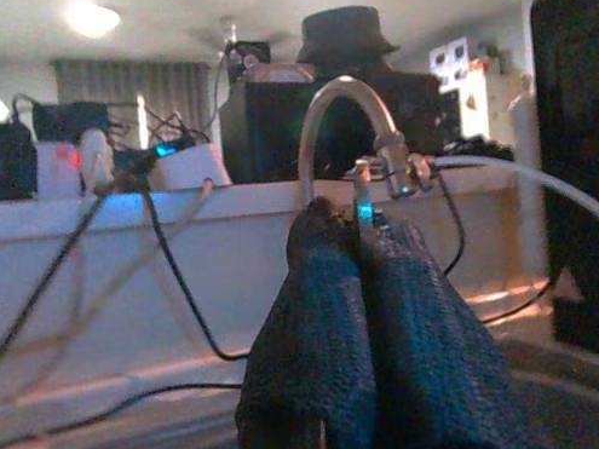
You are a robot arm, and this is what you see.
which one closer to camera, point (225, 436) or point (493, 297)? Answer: Point (225, 436).
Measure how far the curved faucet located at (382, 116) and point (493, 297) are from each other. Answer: 45.8 cm.
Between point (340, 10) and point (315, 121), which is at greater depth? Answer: Point (340, 10).
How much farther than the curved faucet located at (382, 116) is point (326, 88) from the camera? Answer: 7.3 cm.
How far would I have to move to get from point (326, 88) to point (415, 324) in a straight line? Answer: 42.4 cm.
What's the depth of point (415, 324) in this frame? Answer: 6.4 cm.
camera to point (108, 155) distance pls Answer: 52.7 cm.
